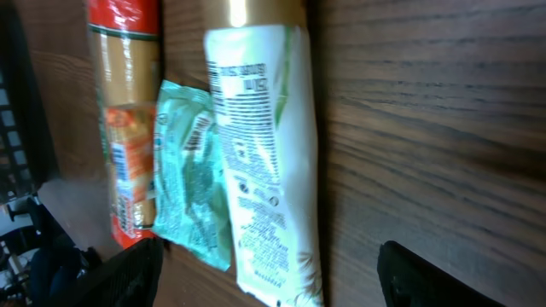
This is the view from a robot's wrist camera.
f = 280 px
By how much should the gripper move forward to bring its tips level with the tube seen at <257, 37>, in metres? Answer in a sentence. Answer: Projected onto the approach axis, the distance from the fingertips to the tube seen at <257, 37> comes to 0.05 m.
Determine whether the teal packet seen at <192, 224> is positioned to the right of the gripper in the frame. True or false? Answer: false
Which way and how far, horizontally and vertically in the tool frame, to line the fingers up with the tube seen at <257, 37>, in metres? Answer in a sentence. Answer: The in-plane displacement from the gripper axis to the tube seen at <257, 37> amounts to 0.01 m to the left and 0.07 m up.
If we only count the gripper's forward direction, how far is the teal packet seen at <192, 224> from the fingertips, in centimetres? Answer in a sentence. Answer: The gripper's remaining advance to be level with the teal packet seen at <192, 224> is 9 cm.
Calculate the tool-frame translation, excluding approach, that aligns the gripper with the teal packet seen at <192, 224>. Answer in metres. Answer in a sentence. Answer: The sideways and vertical offset from the gripper's axis to the teal packet seen at <192, 224> is 0.06 m to the left and 0.06 m down.
